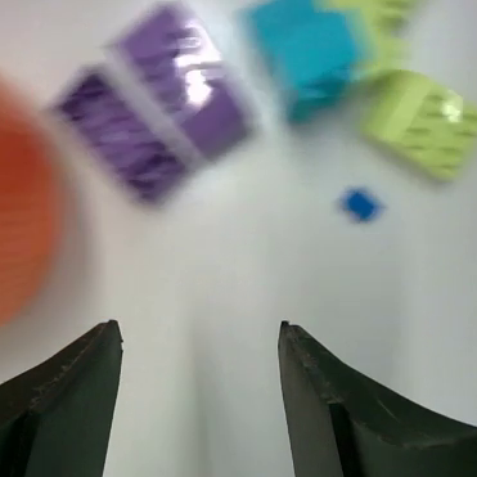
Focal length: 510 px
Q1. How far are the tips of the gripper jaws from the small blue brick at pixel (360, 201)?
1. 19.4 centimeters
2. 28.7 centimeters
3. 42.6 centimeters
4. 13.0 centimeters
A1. 4

